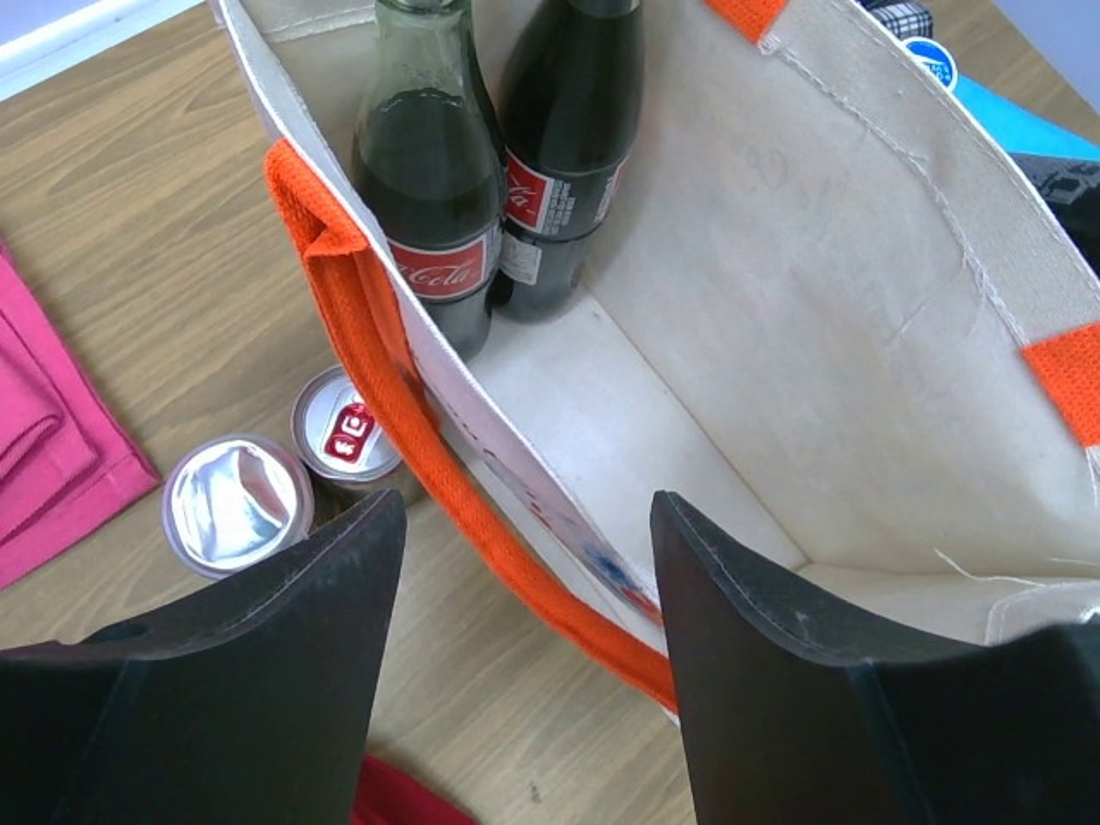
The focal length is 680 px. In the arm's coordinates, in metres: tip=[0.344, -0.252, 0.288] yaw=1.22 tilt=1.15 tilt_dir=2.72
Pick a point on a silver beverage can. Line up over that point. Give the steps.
Silver beverage can: pixel (238, 494)
Spot straight below the gripper: (490, 555)
Offset right in the image ~ -0.097 m
Offset up in the image ~ 0.019 m
Image right, in the arm's axes = (cos(yaw), sin(yaw)) = (cos(1.22), sin(1.22)) = (0.344, 0.939)
Image up, in the arm's axes = (-sin(yaw), cos(yaw)) = (-0.939, 0.344)
Move = offset right * image right + offset up * image up = -0.097 * (0.344, 0.939) + 0.019 * (-0.939, 0.344) = (-0.051, -0.085) m
New position = tip + move = (0.344, -0.252) + (-0.051, -0.085) = (0.293, -0.337) m
Length of the move = sqrt((-0.051)**2 + (-0.085)**2) = 0.099 m
Lined up to begin with (within 0.02 m)? 0.099 >= 0.02, so no
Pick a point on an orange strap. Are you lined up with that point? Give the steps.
Orange strap: pixel (353, 293)
Spot straight below the gripper: (490, 555)
Offset right in the image ~ -0.051 m
Offset up in the image ~ 0.074 m
Image right, in the arm's axes = (cos(yaw), sin(yaw)) = (cos(1.22), sin(1.22)) = (0.344, 0.939)
Image up, in the arm's axes = (-sin(yaw), cos(yaw)) = (-0.939, 0.344)
Move = offset right * image right + offset up * image up = -0.051 * (0.344, 0.939) + 0.074 * (-0.939, 0.344) = (-0.087, -0.022) m
New position = tip + move = (0.344, -0.252) + (-0.087, -0.022) = (0.257, -0.274) m
Length of the move = sqrt((-0.087)**2 + (-0.022)**2) = 0.090 m
Lined up (within 0.02 m)? 0.090 >= 0.02, so no
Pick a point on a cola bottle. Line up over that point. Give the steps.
Cola bottle: pixel (425, 162)
Spot straight below the gripper: (490, 555)
Offset right in the image ~ -0.030 m
Offset up in the image ~ 0.122 m
Image right, in the arm's axes = (cos(yaw), sin(yaw)) = (cos(1.22), sin(1.22)) = (0.344, 0.939)
Image up, in the arm's axes = (-sin(yaw), cos(yaw)) = (-0.939, 0.344)
Move = offset right * image right + offset up * image up = -0.030 * (0.344, 0.939) + 0.122 * (-0.939, 0.344) = (-0.125, 0.014) m
New position = tip + move = (0.344, -0.252) + (-0.125, 0.014) = (0.219, -0.238) m
Length of the move = sqrt((-0.125)**2 + 0.014**2) = 0.126 m
Lined up to begin with (within 0.02 m)? 0.126 >= 0.02, so no
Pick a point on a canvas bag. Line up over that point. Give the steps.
Canvas bag: pixel (827, 336)
Spot straight below the gripper: (490, 555)
Offset right in the image ~ 0.150 m
Offset up in the image ~ 0.096 m
Image right, in the arm's axes = (cos(yaw), sin(yaw)) = (cos(1.22), sin(1.22)) = (0.344, 0.939)
Image up, in the arm's axes = (-sin(yaw), cos(yaw)) = (-0.939, 0.344)
Move = offset right * image right + offset up * image up = 0.150 * (0.344, 0.939) + 0.096 * (-0.939, 0.344) = (-0.039, 0.174) m
New position = tip + move = (0.344, -0.252) + (-0.039, 0.174) = (0.305, -0.078) m
Length of the move = sqrt((-0.039)**2 + 0.174**2) = 0.178 m
Lined up to begin with (within 0.02 m)? 0.178 >= 0.02, so no
